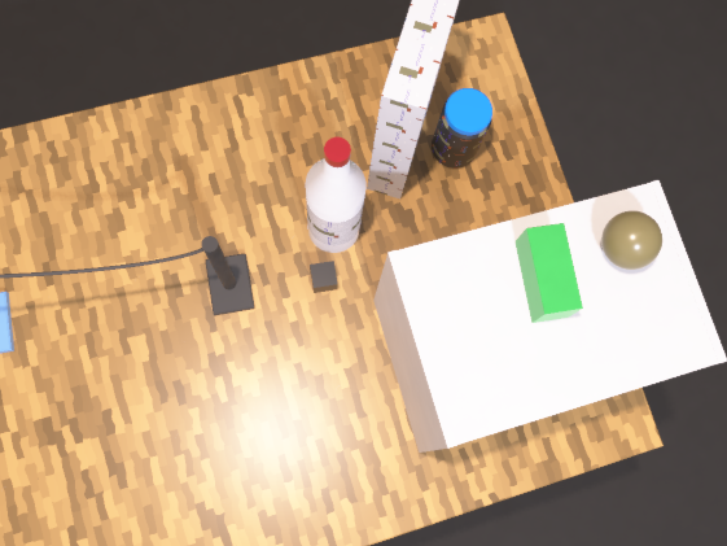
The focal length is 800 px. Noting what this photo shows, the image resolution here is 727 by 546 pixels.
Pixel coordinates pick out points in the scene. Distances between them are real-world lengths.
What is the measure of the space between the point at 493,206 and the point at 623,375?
1.312 ft

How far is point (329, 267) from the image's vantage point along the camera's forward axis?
1138mm

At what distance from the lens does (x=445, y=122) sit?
110.8 centimetres

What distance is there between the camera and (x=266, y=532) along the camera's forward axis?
3.552ft

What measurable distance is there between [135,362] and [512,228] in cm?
55.9

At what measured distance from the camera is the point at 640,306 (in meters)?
0.91

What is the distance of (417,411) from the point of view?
101.6cm

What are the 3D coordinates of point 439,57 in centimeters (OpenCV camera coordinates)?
(8.8, -24.7, 91.7)

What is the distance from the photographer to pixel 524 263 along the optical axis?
2.923 feet

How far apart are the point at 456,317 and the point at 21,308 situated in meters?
0.63

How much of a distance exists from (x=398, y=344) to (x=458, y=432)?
0.19m

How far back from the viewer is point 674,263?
3.019 feet

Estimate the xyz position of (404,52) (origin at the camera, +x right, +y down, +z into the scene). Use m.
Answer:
(0.048, -0.252, 0.916)

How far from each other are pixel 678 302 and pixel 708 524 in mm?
1145

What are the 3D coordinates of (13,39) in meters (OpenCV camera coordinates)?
(-0.851, -0.569, 2.010)

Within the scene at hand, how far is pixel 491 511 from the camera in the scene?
1798mm

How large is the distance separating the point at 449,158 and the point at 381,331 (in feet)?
0.90

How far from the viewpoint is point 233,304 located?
1139 millimetres
